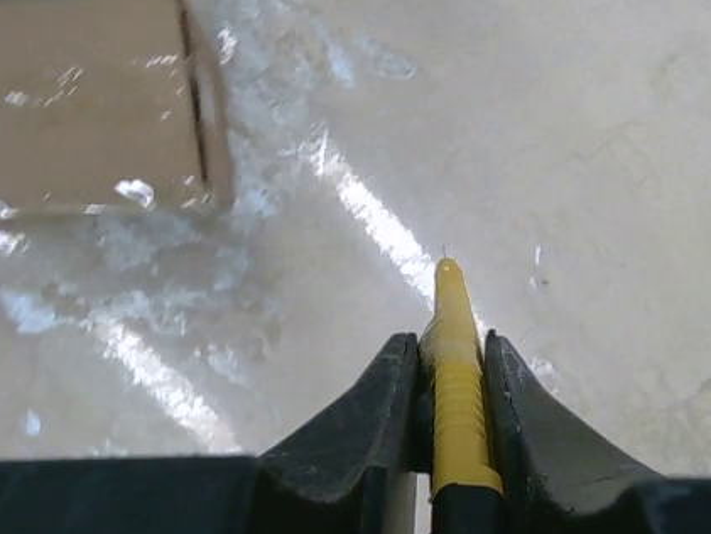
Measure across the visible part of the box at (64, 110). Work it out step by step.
Real size ≈ 5.8 cm
Endpoints: (61, 2), (68, 213)
Size in the image = √((68 − 61)² + (213 − 2)²) = 211 px
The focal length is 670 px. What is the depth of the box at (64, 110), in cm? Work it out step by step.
Distance from the camera = focal length × real size ÷ size in the image = 670 × 5.8 ÷ 211 = 18.4 cm
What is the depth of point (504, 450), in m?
0.089
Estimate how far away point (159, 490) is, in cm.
3.4
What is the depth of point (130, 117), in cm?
18.7
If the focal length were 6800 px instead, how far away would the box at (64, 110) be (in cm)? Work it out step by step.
Distance from the camera = focal length × real size ÷ size in the image = 6800 × 5.8 ÷ 211 = 186.9 cm
